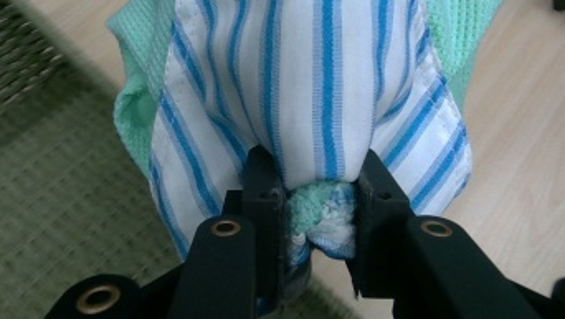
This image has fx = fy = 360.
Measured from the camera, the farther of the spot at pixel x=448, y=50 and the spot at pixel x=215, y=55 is the spot at pixel x=448, y=50.
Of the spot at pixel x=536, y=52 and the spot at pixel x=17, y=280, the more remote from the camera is the spot at pixel x=536, y=52.
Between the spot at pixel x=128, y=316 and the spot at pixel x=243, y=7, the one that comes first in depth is the spot at pixel x=128, y=316.
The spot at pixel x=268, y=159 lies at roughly 0.10 m from the camera.
